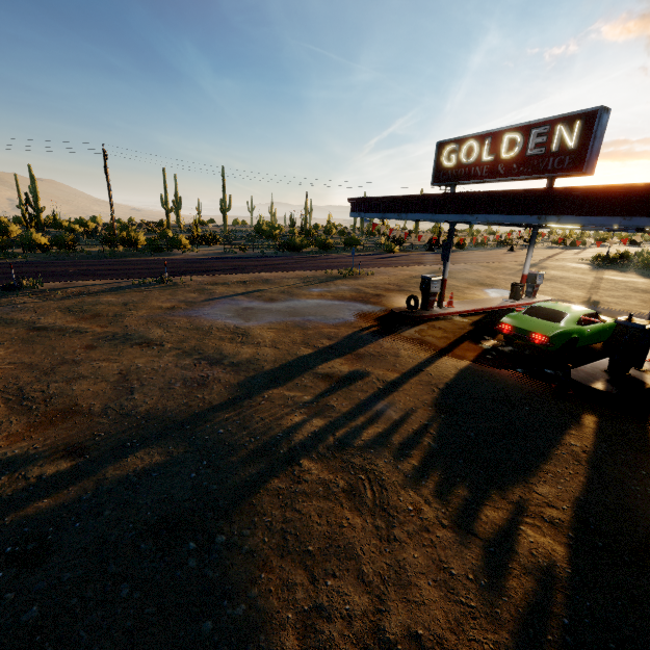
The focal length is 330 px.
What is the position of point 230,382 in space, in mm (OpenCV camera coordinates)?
(-2317, 1402, 8130)

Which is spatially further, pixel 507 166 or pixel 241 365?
pixel 507 166

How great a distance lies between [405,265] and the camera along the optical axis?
2802 cm

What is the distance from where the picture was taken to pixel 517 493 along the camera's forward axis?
17.0 feet

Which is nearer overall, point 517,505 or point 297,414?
point 517,505

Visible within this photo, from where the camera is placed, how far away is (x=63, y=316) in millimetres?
12414

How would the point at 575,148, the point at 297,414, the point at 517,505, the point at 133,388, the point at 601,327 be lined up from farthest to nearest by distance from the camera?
1. the point at 601,327
2. the point at 575,148
3. the point at 133,388
4. the point at 297,414
5. the point at 517,505

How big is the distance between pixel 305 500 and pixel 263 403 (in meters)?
2.82

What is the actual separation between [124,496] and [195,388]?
313cm

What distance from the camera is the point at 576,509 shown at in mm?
4923

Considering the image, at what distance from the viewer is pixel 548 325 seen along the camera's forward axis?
10.5m

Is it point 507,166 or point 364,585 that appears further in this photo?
point 507,166

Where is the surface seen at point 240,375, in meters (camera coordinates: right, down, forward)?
(-2.15, 1.30, 8.46)

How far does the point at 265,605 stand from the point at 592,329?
1224 cm

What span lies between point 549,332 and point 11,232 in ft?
166

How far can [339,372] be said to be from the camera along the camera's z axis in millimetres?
8838

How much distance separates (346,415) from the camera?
7.02 meters

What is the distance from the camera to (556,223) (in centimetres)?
760

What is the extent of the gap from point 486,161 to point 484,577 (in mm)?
11580

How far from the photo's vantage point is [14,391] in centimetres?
743

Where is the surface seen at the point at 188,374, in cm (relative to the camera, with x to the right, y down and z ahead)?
(-345, 127, 841)

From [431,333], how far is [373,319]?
8.15ft

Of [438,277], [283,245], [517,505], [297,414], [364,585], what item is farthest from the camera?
[283,245]
